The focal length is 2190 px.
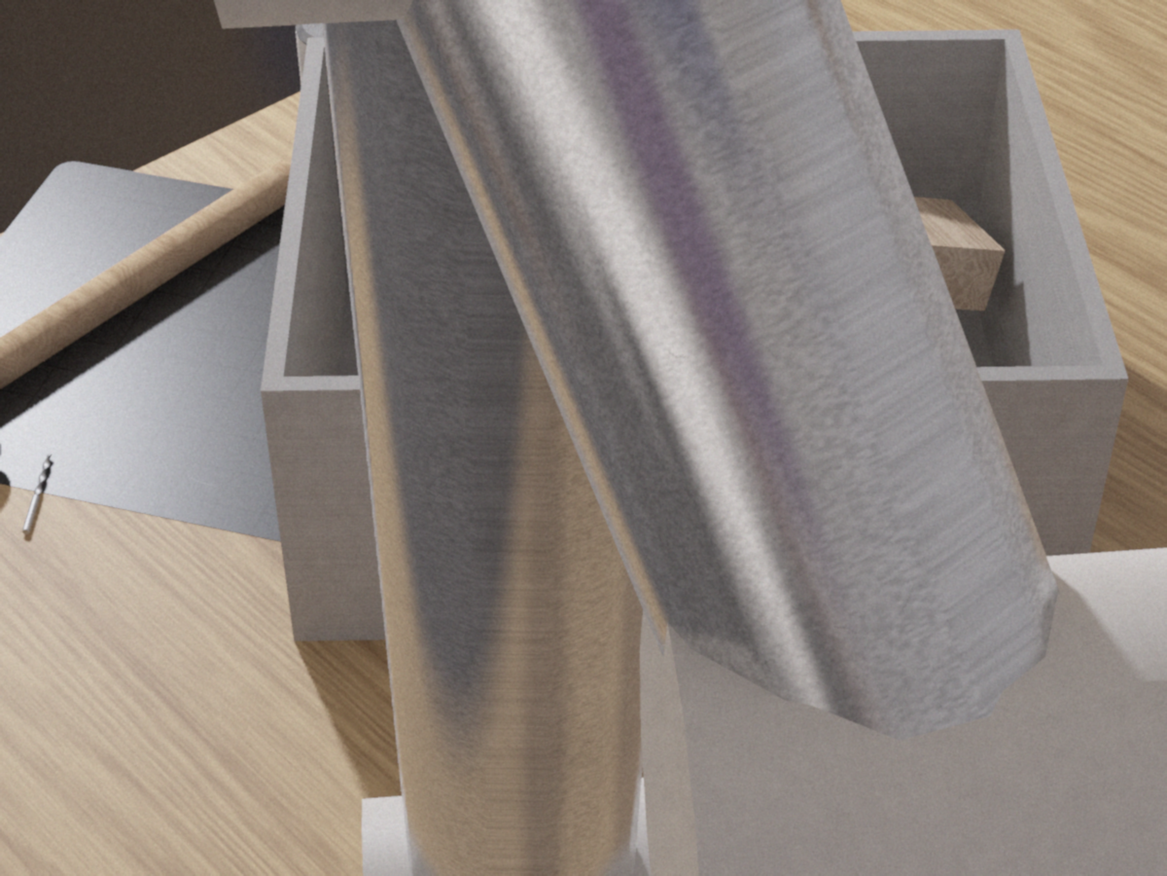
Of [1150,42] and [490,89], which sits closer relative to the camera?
[490,89]

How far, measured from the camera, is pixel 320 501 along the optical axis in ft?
3.453

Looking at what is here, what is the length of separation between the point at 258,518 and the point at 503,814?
55.1cm

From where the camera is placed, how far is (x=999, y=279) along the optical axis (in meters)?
1.249

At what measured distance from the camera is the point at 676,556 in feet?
1.352

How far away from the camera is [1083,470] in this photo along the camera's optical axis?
1.049 m

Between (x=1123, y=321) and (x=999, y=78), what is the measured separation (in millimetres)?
174

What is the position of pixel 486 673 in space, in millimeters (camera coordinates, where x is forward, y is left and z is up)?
(595, 26, -64)

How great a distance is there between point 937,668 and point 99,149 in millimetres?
2715

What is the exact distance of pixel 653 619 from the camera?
17.04 inches

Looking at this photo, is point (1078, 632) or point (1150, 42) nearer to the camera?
point (1078, 632)

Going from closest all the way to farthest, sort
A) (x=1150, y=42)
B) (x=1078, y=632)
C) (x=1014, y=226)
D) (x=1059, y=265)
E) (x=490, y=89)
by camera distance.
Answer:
1. (x=490, y=89)
2. (x=1078, y=632)
3. (x=1059, y=265)
4. (x=1014, y=226)
5. (x=1150, y=42)

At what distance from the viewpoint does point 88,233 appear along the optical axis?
1.373 m

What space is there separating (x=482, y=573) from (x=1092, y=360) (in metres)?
0.555

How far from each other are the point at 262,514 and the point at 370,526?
0.142 m

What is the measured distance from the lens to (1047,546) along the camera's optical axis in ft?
3.556

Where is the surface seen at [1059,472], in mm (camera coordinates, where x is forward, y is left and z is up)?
(1050, -228, -17)

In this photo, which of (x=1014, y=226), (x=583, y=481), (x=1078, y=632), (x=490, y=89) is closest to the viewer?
(x=490, y=89)

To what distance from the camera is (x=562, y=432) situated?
51.1cm

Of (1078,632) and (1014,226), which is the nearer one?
(1078,632)

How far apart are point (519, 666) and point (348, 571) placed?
50.4 centimetres

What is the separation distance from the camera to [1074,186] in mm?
1410

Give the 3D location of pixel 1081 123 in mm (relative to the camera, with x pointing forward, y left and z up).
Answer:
(1463, -333, 210)
